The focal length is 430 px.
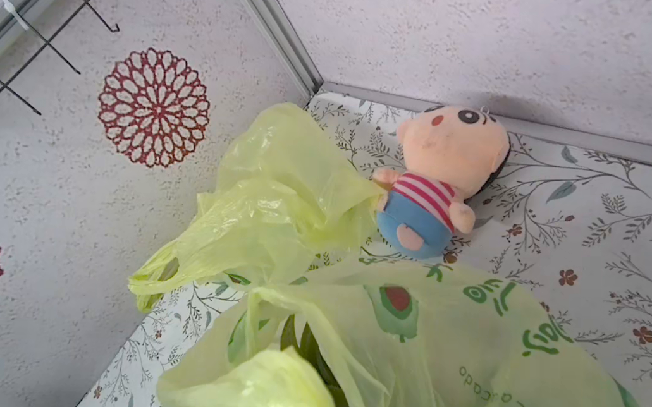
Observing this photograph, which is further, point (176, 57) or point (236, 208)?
point (176, 57)

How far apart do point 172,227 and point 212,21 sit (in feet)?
1.07

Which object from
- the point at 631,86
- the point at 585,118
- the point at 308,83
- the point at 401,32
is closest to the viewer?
the point at 631,86

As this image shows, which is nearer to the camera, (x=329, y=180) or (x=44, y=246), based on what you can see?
(x=329, y=180)

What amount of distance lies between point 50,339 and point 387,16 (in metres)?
0.68

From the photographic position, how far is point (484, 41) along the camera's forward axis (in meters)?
0.51

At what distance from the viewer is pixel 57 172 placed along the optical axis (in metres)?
0.61

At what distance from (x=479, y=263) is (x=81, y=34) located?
0.58m

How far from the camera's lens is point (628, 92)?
1.431ft

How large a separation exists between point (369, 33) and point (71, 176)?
0.47 meters

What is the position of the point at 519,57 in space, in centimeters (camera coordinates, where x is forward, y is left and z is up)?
(49.1, -22.2, 15.5)

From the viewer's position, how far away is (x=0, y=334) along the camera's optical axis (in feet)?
2.04

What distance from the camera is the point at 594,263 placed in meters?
0.40

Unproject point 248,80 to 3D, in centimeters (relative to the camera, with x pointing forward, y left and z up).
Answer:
(76.7, 13.7, 20.2)

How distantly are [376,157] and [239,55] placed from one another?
305 mm

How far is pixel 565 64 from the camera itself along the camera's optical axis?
457 millimetres

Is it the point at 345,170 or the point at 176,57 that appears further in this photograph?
the point at 176,57

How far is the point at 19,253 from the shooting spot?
1.995 feet

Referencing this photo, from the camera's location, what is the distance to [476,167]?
0.44 meters

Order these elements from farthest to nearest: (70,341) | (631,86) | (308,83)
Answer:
(308,83) > (70,341) > (631,86)

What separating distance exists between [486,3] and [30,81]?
1.857 feet

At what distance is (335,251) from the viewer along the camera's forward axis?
55.9 centimetres

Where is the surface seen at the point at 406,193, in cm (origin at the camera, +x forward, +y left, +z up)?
(45.8, -8.7, 0.9)
